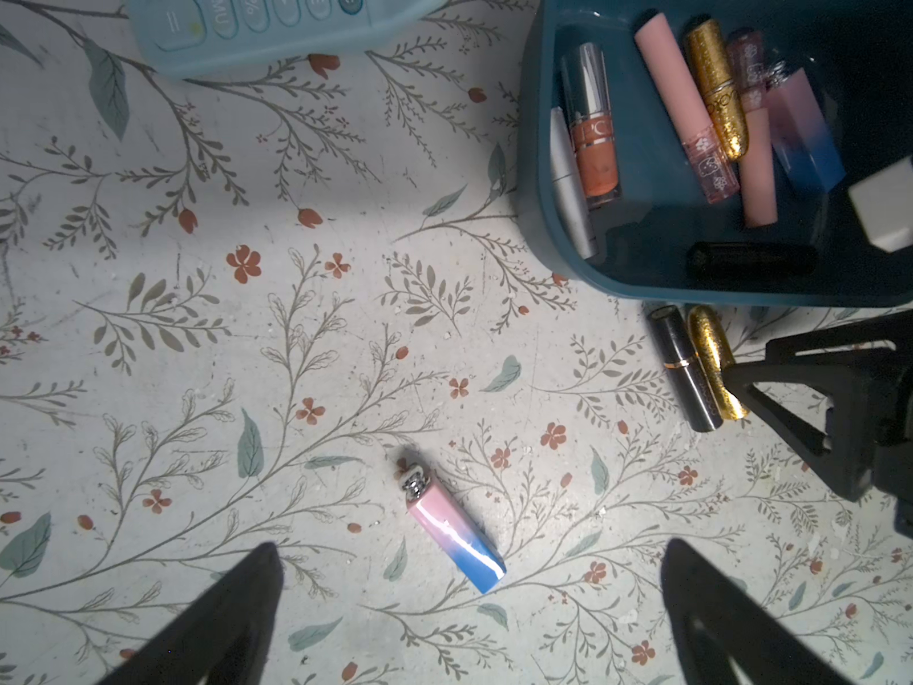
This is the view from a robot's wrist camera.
est. length of the pink-and-blue lipstick near (453, 534) = 0.082 meters
farther from lens, the pale blue calculator near (277, 31) or the gold glitter lipstick near (714, 362) = the gold glitter lipstick
the pink-and-blue lipstick near (453, 534) width (real) = 0.022 meters
the pink-and-blue lipstick near (453, 534) z distance from camera = 0.213 meters
